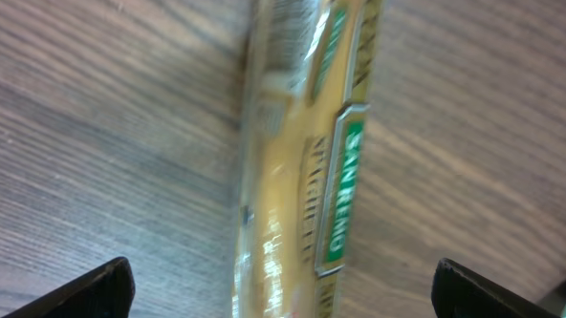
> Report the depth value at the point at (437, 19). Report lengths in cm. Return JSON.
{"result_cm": 17.0}
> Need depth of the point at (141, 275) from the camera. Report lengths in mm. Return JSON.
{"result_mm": 177}
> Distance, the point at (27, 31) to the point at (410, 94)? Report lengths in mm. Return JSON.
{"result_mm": 196}
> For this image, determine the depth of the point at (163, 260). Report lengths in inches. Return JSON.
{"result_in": 7.0}
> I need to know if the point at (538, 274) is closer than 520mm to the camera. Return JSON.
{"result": true}
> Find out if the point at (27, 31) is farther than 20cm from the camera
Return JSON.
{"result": false}
